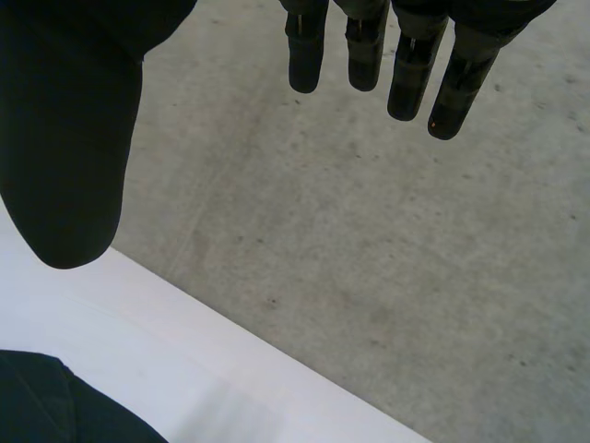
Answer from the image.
point (468, 257) distance from viewpoint:
621 mm
point (438, 162) distance from viewpoint:
619 mm
point (400, 247) distance from viewpoint:
642 mm
point (253, 150) distance from viewpoint:
678 mm
